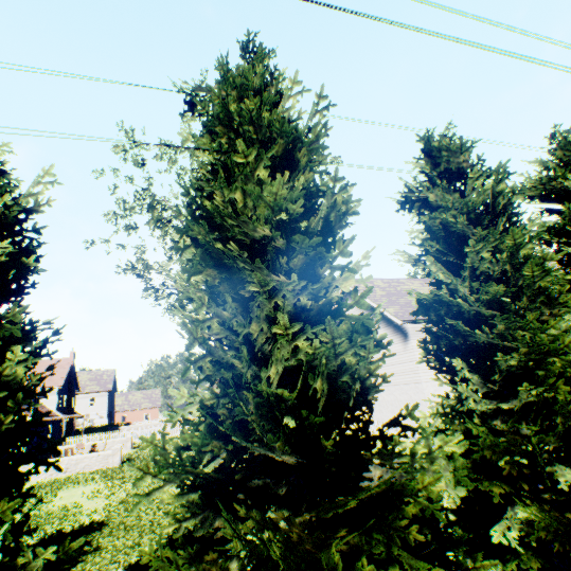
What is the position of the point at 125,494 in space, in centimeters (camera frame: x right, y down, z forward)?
(-644, 839, 1318)

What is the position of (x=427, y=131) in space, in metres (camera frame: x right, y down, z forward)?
(3.95, -4.30, 9.80)

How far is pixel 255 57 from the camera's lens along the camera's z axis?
8112mm

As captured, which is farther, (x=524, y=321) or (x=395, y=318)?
(x=395, y=318)

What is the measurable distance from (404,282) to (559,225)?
1550 cm

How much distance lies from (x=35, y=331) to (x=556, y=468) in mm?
9981

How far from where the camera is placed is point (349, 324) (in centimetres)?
547

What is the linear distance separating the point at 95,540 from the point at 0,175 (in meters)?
10.2

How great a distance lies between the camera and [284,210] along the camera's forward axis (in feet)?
19.7

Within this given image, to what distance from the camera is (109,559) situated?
8.67 m

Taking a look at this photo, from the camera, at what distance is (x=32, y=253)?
5566 mm

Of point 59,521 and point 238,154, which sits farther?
point 59,521

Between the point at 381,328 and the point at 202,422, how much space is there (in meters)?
18.0

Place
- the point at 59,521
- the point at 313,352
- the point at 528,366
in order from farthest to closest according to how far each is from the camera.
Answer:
the point at 59,521
the point at 528,366
the point at 313,352

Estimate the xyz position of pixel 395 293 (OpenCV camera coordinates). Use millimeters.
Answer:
(7473, 592, 23645)

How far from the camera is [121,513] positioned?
11.2m

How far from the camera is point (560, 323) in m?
7.45

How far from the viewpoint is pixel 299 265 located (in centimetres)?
582

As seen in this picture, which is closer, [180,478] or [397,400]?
[180,478]

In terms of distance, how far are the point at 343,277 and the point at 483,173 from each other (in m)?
4.80

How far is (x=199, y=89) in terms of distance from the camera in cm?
744

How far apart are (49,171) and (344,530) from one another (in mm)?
7617

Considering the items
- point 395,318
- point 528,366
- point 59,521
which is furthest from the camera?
point 395,318
